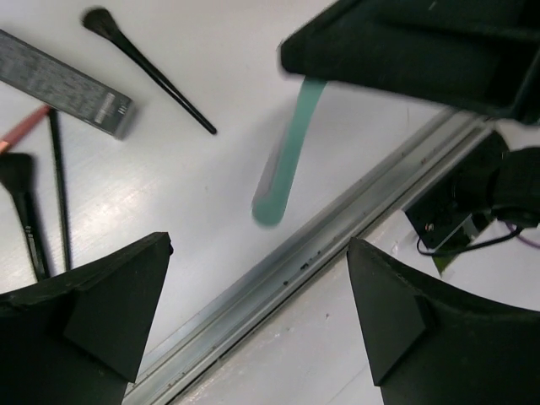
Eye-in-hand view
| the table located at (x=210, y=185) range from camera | 38.3 centimeters |
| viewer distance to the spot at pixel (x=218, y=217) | 38.7 centimeters |
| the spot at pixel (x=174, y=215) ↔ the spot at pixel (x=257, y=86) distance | 18.0 centimeters |
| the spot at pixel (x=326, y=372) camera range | 43.4 centimeters |
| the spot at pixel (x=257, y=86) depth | 39.2 centimeters |
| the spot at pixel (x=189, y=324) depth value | 38.7 centimeters |
